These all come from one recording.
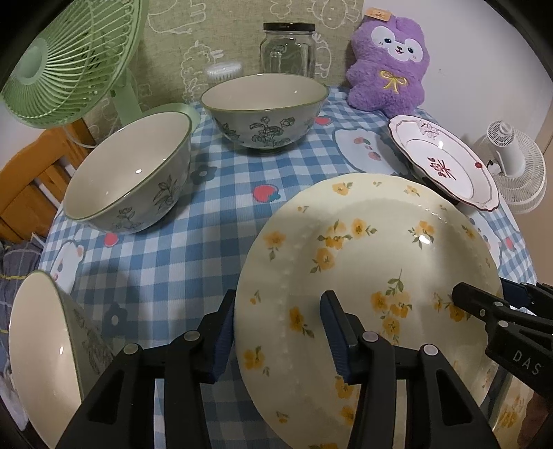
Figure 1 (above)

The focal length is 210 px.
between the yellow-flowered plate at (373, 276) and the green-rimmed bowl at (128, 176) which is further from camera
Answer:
The green-rimmed bowl.
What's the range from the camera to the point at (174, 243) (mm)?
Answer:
Approx. 160 mm.
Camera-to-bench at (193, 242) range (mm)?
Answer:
Approx. 160 mm.
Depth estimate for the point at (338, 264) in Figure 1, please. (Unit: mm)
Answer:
Approx. 136 mm.
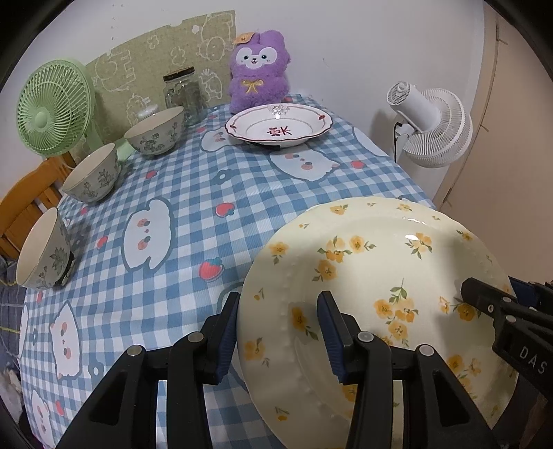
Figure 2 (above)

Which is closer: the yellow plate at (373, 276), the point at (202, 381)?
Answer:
The point at (202, 381).
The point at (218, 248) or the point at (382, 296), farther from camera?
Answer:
The point at (218, 248).
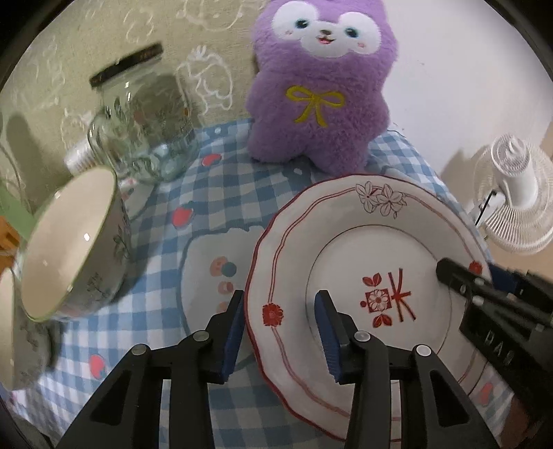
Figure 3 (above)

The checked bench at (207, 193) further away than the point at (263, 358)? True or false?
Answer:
True.
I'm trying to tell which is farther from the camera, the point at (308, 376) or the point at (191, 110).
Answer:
The point at (191, 110).
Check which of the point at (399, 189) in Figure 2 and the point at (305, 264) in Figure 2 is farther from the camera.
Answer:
The point at (399, 189) in Figure 2.
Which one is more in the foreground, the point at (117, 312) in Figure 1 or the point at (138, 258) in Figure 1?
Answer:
The point at (117, 312) in Figure 1.
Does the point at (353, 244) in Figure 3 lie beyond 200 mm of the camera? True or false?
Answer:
False.
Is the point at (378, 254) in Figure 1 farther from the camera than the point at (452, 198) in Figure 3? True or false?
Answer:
False.
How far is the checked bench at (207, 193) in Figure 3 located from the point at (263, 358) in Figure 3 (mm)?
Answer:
Approx. 147 mm.
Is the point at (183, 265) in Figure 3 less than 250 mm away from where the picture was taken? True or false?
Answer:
True.
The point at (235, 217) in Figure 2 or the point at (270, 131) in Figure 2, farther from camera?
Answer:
The point at (270, 131) in Figure 2.
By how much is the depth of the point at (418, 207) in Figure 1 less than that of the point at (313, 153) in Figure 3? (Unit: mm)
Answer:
35 mm.
